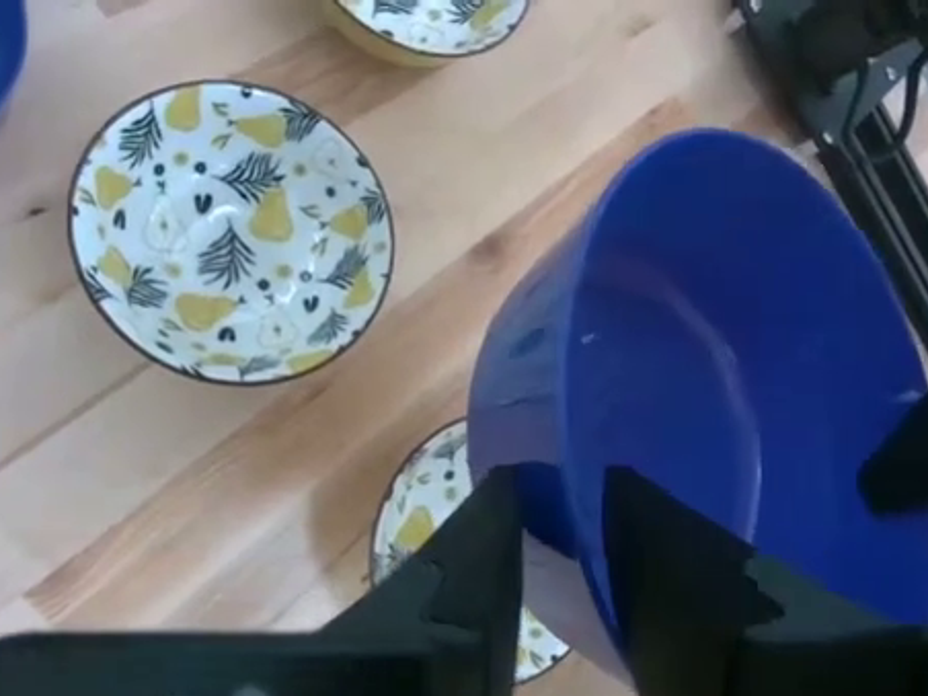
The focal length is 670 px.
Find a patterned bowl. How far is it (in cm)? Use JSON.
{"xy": [233, 226], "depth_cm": 29.9}
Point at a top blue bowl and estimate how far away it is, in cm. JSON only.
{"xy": [697, 350], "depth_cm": 16.9}
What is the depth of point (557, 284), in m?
0.104
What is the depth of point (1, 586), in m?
0.255
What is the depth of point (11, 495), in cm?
25.9
